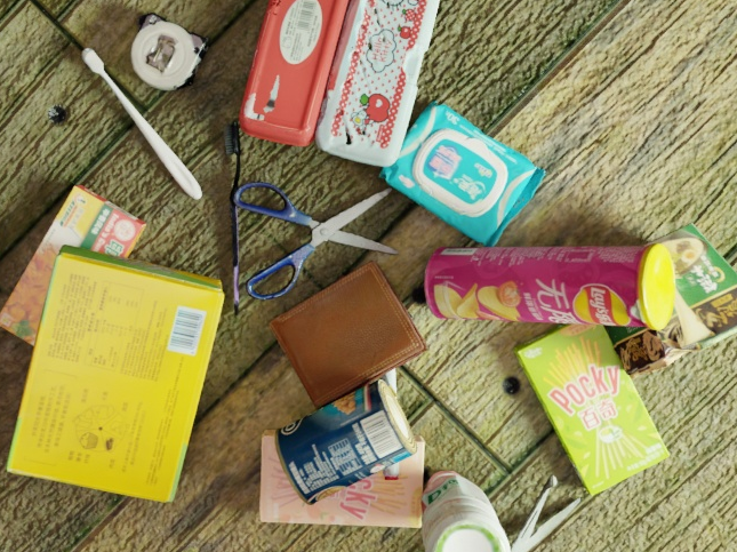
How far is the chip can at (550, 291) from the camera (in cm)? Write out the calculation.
Opposite edges: (423, 286), (674, 286)
True size parallel to the image plane ~ 22.2 cm
Size in pixels = 674 - 423 = 251 px
Focal length ~ 1050 px
Depth = focal length * true size / size in pixels = 1050 * 22.2 / 251 = 92.9 cm
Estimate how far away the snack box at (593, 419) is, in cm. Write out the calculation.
Opposite edges: (553, 330), (630, 477)
True size parallel to the image plane ~ 15.8 cm
Size in pixels = sqrt((630 - 553)**2 + (477 - 330)**2) = 166 px
Depth = focal length * true size / size in pixels = 1050 * 15.8 / 166 = 99.9 cm
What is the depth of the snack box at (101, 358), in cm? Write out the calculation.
Opposite edges: (143, 264), (89, 488)
True size parallel to the image plane ~ 21.5 cm
Size in pixels = sqrt((143 - 89)**2 + (488 - 264)**2) = 230 px
Depth = focal length * true size / size in pixels = 1050 * 21.5 / 230 = 98.2 cm
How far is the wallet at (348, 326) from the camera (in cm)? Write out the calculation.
Opposite edges: (292, 367), (402, 304)
True size parallel to the image plane ~ 12.0 cm
Size in pixels = sqrt((402 - 292)**2 + (367 - 304)**2) = 127 px
Depth = focal length * true size / size in pixels = 1050 * 12.0 / 127 = 99.2 cm
